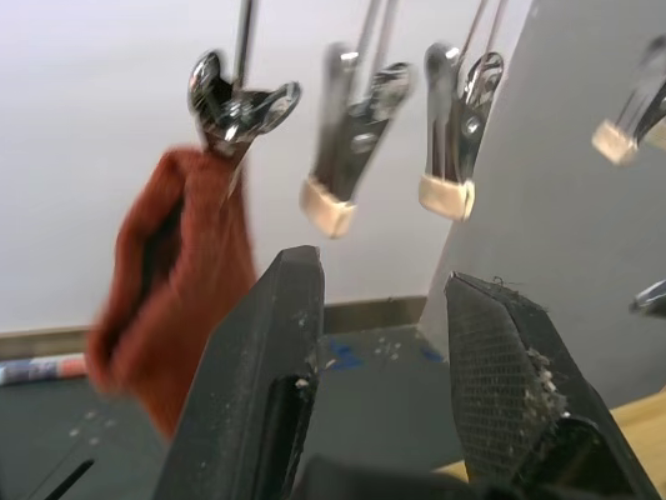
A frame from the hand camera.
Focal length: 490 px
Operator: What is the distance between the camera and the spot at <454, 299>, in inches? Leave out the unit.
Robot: 3.9
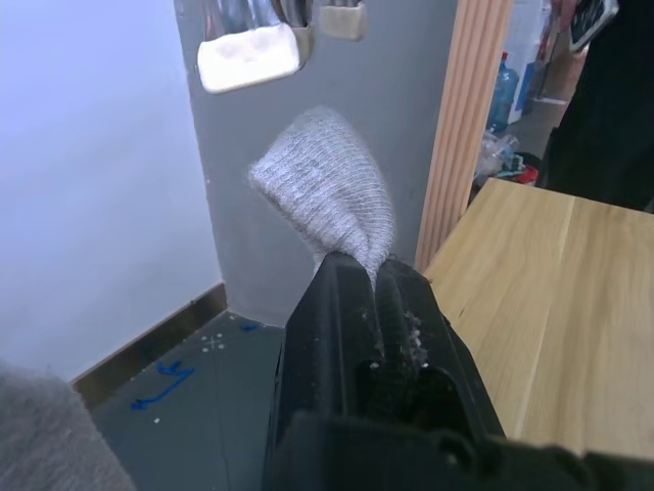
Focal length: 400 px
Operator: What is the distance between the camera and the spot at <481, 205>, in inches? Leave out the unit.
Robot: 17.0
